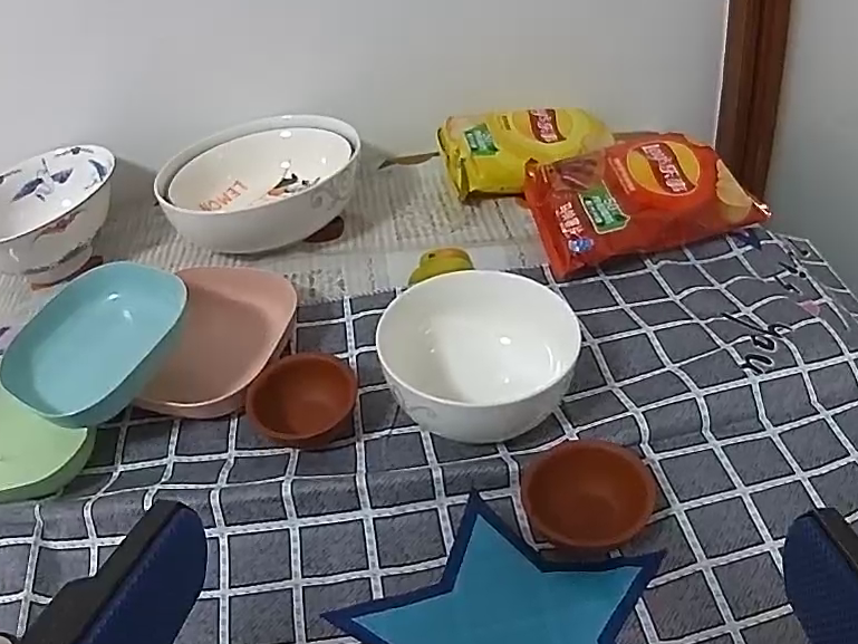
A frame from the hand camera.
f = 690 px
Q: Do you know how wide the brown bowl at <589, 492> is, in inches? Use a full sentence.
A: In reality, the brown bowl at <589, 492> is 2.9 inches wide.
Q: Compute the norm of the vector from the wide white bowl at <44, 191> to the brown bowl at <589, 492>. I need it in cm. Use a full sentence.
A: The distance of the wide white bowl at <44, 191> from the brown bowl at <589, 492> is about 63.5 centimeters.
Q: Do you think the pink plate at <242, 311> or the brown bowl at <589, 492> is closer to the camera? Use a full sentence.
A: Of the pink plate at <242, 311> and the brown bowl at <589, 492>, the shallower in depth is the brown bowl.
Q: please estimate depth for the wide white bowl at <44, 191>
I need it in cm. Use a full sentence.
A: The estimated depth of the wide white bowl at <44, 191> from the camera is 61.7 centimeters.
